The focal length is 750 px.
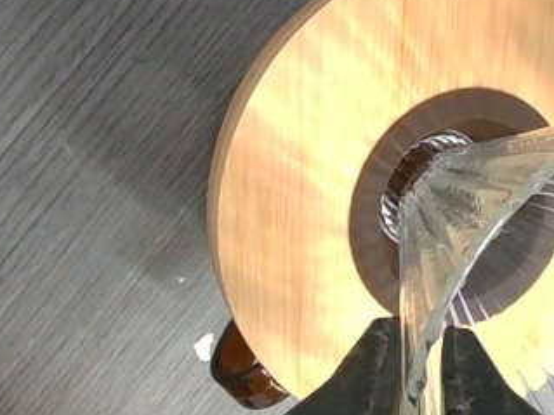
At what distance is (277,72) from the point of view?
0.512ft

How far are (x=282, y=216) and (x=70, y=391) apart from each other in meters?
0.136

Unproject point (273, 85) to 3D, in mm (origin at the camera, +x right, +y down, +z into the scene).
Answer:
(0, -25, 157)

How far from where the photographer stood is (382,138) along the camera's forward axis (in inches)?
6.53

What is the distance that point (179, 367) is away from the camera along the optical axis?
27.4 centimetres

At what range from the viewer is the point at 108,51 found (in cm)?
24.0

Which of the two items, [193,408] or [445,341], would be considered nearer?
[445,341]

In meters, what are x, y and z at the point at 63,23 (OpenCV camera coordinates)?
(-0.059, -0.053, 0.234)

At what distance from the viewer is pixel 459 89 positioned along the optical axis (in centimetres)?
16.7

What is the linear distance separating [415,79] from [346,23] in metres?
0.020

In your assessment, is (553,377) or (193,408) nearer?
(553,377)

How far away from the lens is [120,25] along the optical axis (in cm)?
23.8

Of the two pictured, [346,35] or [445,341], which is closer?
[445,341]

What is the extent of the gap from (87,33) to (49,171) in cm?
4.3

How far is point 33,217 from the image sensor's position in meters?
0.247

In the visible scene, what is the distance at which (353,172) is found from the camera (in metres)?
0.166

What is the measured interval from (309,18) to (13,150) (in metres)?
0.120

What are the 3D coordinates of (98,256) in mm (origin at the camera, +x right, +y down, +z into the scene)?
(-55, 16, 256)

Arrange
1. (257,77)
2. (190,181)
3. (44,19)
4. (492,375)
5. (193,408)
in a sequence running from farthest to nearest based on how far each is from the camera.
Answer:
1. (193,408)
2. (190,181)
3. (44,19)
4. (257,77)
5. (492,375)

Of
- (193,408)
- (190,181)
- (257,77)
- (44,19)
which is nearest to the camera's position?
(257,77)

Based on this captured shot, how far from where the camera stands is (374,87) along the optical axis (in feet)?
0.533

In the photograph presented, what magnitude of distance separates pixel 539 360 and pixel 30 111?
0.162 metres

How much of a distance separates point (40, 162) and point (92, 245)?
0.030 m
